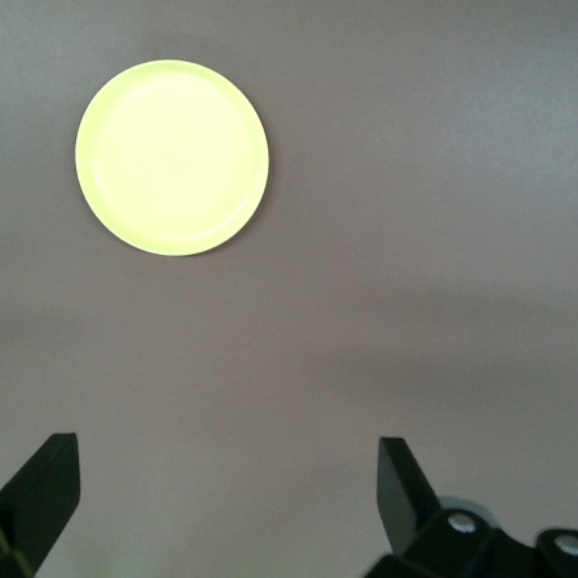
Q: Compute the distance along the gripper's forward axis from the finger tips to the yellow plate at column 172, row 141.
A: 35.3 cm in the pointing direction.
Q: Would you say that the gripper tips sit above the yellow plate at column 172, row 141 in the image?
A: No.
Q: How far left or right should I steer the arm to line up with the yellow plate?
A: Something like 7.9 cm to the left.
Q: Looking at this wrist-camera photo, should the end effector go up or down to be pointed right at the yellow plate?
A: Nudge it up.
